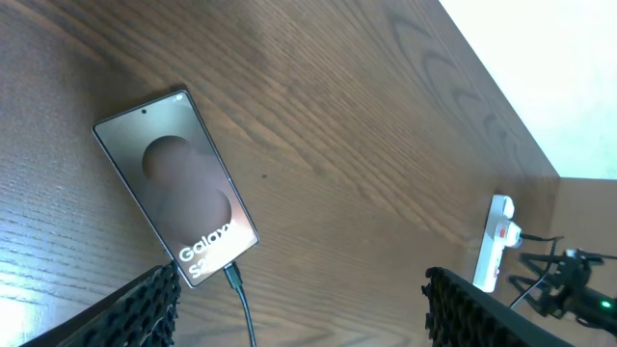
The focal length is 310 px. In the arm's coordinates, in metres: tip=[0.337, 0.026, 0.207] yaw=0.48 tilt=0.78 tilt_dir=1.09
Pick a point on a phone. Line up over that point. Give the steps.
Phone: at (174, 183)
Where the gripper would land: (151, 205)
Error right in the image ≈ 0.018 m
Error up in the image ≈ 0.017 m
Image right, in the arm's axes = (cos(yaw), sin(yaw)) = (cos(0.48), sin(0.48)) = (0.887, 0.462)
Image up, in the arm's axes = (-sin(yaw), cos(yaw)) = (-0.462, 0.887)
Move = error right × image right + error up × image up = 0.018 × (0.887, 0.462) + 0.017 × (-0.462, 0.887) = (0.008, 0.023) m
New position = tip + move = (0.337, 0.026) + (0.008, 0.023) = (0.345, 0.049) m
Distance to move = √(0.008² + 0.023²) = 0.024 m
Lined up before moving (within 0.02 m)? 0.024 ≥ 0.02, so no
